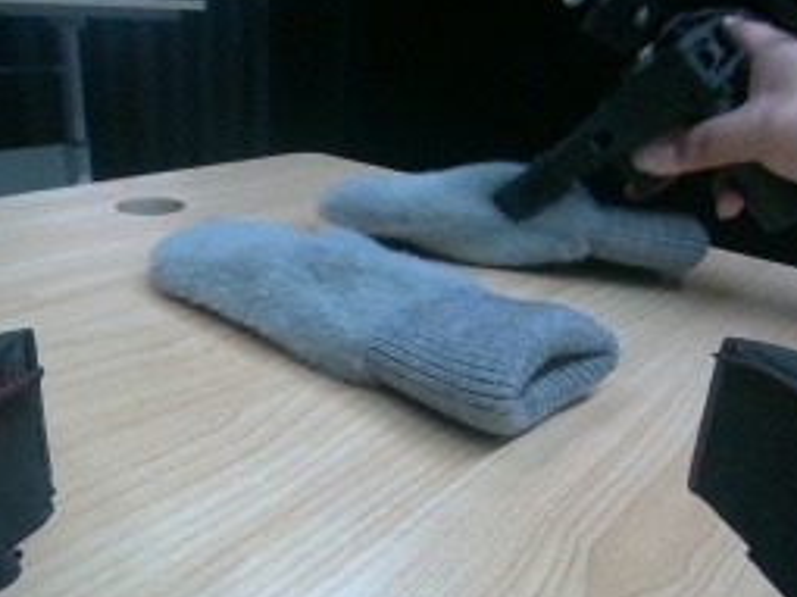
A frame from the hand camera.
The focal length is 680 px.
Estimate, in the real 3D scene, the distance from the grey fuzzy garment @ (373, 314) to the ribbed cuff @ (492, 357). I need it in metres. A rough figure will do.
0.06
